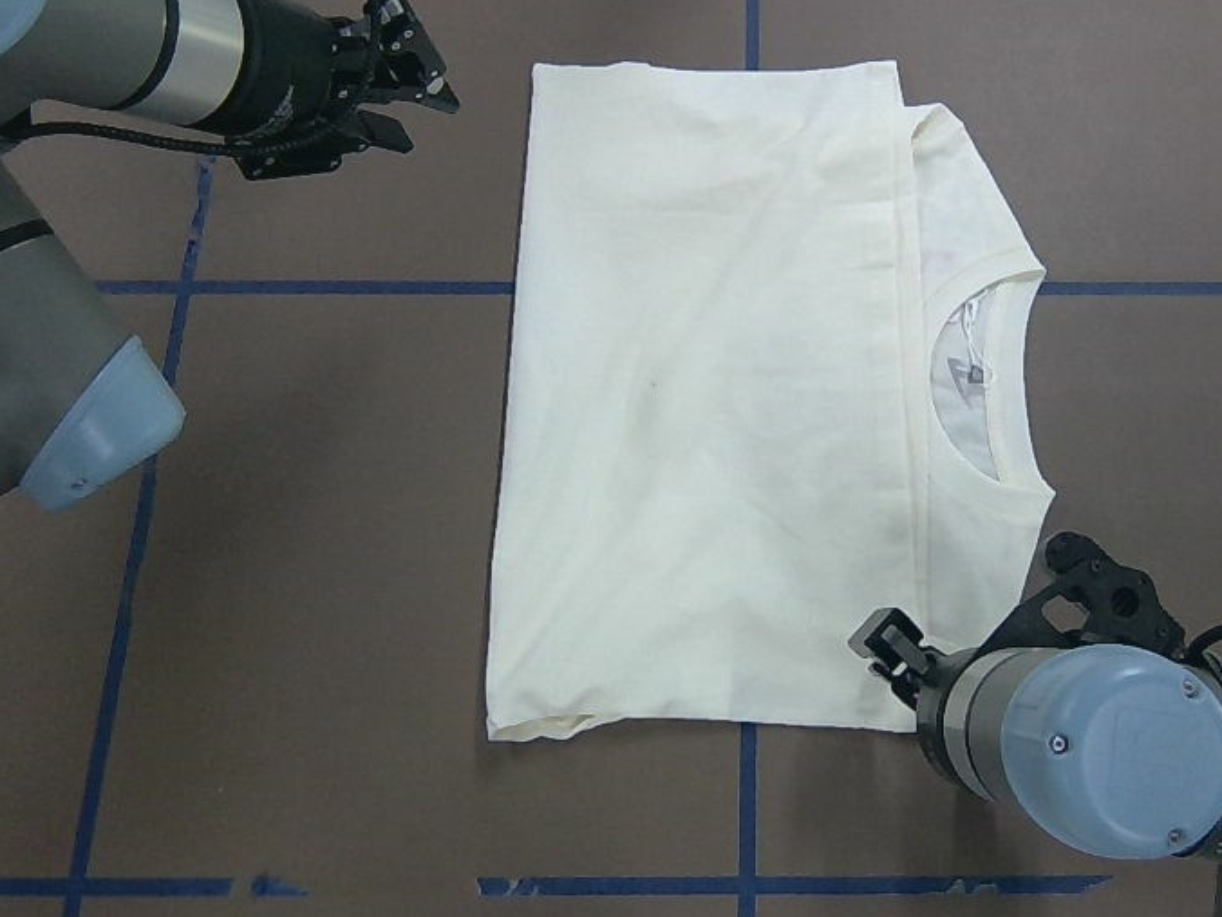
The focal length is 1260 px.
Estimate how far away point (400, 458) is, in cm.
85.4
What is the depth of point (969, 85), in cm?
96.9
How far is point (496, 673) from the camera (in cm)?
77.5
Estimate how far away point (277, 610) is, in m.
0.817
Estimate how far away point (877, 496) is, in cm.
83.8
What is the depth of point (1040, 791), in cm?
47.1
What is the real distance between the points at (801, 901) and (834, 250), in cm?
43.7
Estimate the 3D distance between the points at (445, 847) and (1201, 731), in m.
0.489
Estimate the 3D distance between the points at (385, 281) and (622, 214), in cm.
17.4
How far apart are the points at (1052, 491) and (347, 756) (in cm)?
48.1
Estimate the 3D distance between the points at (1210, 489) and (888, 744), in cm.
27.9
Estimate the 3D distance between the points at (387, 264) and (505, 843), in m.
0.409
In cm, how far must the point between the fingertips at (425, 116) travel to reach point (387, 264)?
16.7
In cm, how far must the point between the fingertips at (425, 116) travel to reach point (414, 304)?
16.8
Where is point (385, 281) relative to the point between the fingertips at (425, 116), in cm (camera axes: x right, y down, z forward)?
-6.6, 8.3, 13.3
